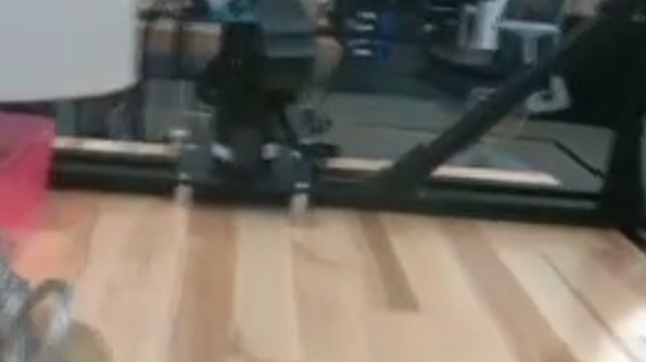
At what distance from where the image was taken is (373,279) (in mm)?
614

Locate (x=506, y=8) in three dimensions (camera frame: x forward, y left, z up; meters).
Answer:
(4.051, -0.873, 0.815)

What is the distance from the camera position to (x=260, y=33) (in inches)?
27.54

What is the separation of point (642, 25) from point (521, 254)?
0.793 ft

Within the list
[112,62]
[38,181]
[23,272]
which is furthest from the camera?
[38,181]

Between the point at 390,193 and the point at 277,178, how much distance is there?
11.3 cm

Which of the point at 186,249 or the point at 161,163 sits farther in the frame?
the point at 161,163

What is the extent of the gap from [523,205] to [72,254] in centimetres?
43.6

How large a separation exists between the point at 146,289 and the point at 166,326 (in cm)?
5.9

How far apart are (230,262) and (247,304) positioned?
2.89 inches

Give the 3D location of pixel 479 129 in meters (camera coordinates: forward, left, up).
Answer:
(0.770, -0.144, 0.046)

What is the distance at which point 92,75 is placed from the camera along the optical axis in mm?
301

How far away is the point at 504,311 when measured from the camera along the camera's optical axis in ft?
1.912

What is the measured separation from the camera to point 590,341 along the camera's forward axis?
0.552 meters

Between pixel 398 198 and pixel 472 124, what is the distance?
97 mm

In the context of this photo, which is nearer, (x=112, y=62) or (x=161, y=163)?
(x=112, y=62)

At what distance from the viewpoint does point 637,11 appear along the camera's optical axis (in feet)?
2.483

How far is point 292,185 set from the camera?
0.755 metres

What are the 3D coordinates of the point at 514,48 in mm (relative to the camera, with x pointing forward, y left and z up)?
(4098, -925, 636)

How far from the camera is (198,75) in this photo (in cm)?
76.2

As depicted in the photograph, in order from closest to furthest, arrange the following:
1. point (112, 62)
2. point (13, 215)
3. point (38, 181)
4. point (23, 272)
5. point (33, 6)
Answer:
point (33, 6), point (112, 62), point (23, 272), point (13, 215), point (38, 181)

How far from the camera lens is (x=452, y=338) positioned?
532 mm

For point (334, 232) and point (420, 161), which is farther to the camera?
point (420, 161)
